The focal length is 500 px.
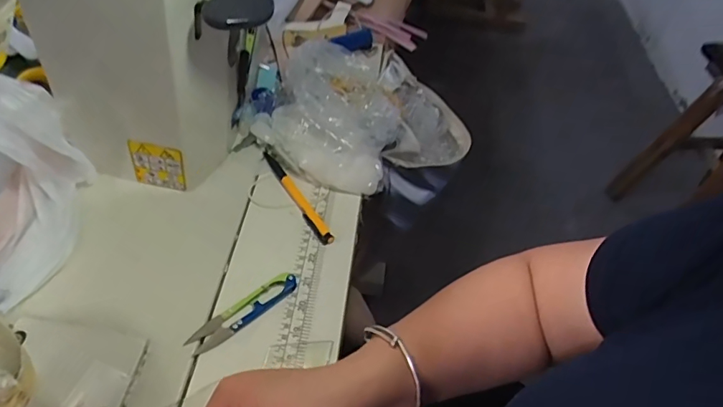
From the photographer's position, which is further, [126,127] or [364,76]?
[364,76]

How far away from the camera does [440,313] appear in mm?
356

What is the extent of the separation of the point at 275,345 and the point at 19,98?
0.27 meters

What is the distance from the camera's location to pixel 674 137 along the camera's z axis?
1301 millimetres

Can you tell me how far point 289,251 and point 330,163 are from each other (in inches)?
3.96

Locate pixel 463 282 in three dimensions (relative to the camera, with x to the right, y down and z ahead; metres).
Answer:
(0.079, 0.061, 0.382)

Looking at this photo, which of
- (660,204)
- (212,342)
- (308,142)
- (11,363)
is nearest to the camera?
(11,363)

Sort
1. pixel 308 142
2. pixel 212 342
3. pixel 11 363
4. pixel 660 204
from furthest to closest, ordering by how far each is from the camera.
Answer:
pixel 660 204
pixel 308 142
pixel 212 342
pixel 11 363

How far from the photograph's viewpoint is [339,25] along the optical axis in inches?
27.78

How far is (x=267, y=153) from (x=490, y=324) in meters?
0.31

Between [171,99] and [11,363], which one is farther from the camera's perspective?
[171,99]

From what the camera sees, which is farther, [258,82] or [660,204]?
[660,204]

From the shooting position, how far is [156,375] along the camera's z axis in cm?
39.1

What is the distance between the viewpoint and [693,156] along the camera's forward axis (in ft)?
4.72

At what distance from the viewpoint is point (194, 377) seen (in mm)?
393

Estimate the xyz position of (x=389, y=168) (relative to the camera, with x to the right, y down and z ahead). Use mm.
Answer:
(34, -42, 595)

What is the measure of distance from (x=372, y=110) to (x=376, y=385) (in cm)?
27.8

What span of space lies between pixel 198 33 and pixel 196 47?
0.01m

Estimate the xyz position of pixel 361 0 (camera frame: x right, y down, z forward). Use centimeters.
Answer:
(-0.1, -32.1, 78.1)

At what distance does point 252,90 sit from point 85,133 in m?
0.20

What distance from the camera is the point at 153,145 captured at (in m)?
0.46

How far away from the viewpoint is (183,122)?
44.0 centimetres

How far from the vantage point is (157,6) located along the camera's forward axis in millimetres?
350
